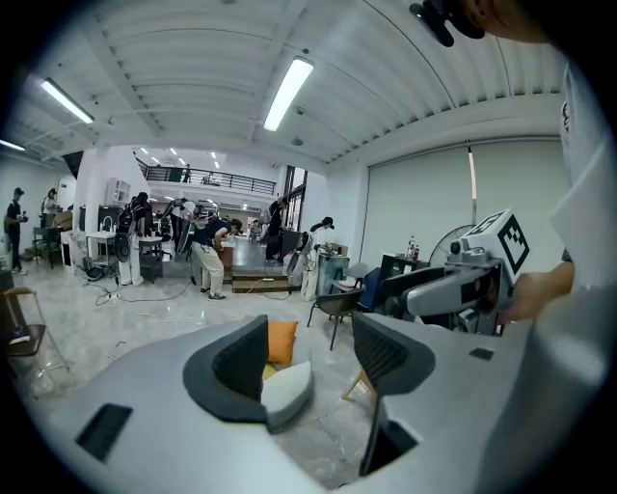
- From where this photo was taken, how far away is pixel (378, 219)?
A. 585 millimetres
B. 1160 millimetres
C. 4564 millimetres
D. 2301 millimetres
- D. 2301 millimetres
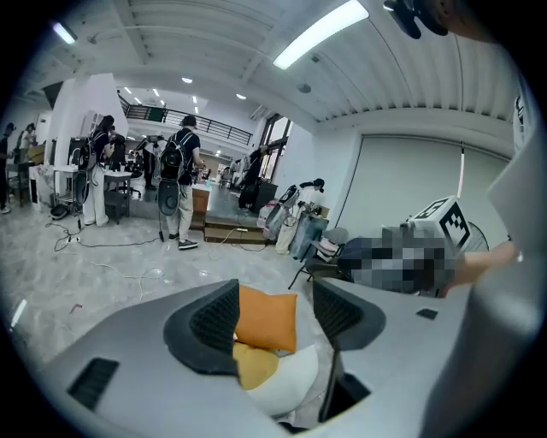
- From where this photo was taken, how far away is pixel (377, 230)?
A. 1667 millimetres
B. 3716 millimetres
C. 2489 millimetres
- A. 1667 millimetres
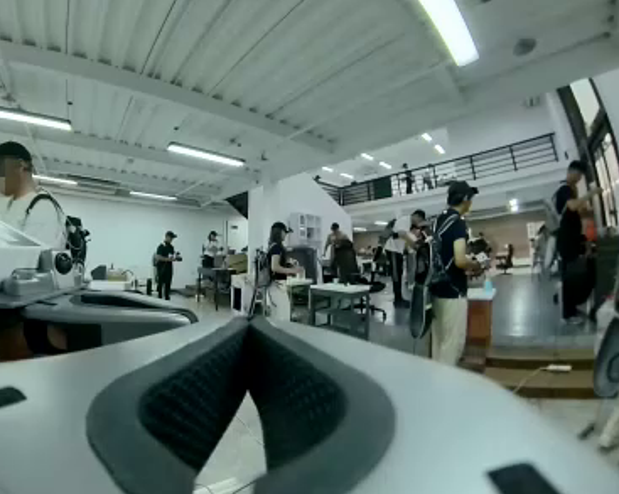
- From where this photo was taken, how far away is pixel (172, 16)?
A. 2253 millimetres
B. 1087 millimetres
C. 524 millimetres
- B. 1087 millimetres
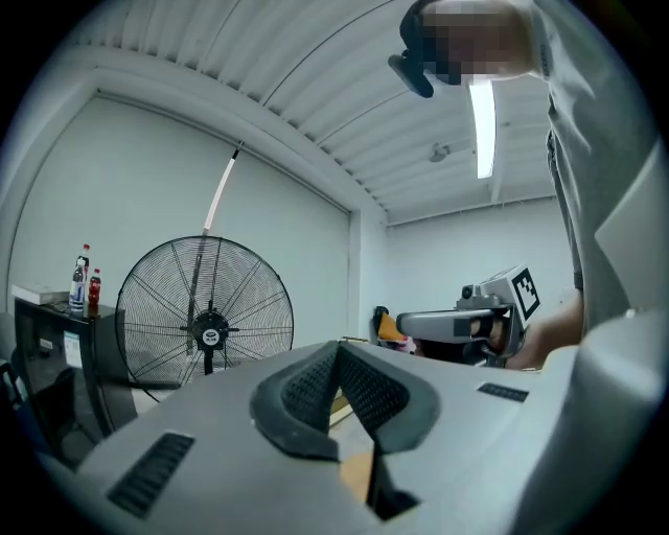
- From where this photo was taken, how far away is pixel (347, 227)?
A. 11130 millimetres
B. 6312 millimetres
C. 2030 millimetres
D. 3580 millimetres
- C. 2030 millimetres
